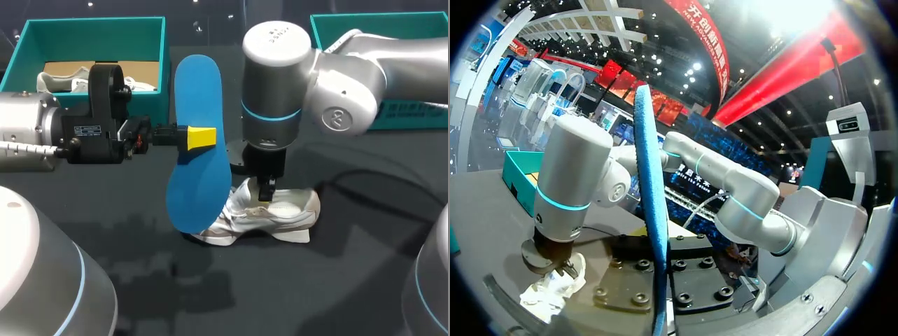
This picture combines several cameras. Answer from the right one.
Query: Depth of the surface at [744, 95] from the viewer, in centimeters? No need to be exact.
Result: Roughly 388 cm from the viewpoint.
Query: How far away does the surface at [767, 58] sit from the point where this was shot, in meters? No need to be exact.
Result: I'd estimate 2.63 m.
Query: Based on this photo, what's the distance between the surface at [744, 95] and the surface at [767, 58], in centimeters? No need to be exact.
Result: About 157 cm, straight-line.
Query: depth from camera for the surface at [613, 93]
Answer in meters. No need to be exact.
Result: Roughly 5.56 m.
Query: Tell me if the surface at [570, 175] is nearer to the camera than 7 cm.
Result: Nope.
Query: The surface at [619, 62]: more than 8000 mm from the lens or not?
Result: Nope.
